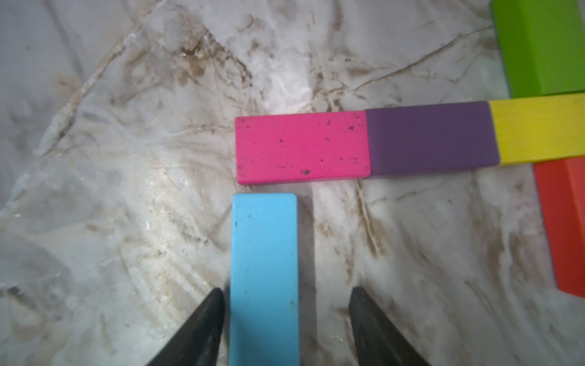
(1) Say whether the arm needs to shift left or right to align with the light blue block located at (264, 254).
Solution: Left!
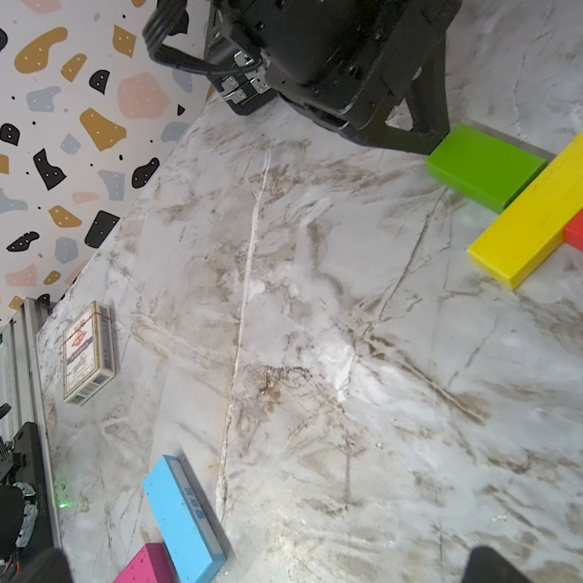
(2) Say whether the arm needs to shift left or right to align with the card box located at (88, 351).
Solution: Left!
